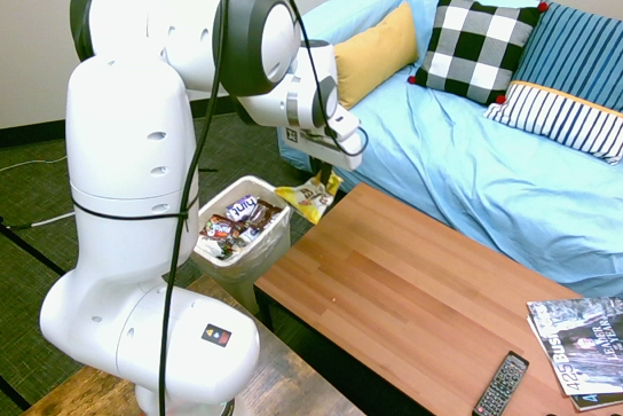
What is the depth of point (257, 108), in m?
0.813
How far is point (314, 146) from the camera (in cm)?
99.2
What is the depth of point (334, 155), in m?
0.963
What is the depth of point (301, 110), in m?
0.801
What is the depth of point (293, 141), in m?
1.031
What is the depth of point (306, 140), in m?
0.999
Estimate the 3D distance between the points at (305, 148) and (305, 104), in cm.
22.7
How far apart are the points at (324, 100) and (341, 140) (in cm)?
13.5
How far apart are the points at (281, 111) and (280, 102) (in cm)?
1.6
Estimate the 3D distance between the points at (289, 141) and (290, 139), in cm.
0.9
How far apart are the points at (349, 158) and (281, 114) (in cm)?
19.1
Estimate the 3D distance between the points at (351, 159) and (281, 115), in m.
0.194
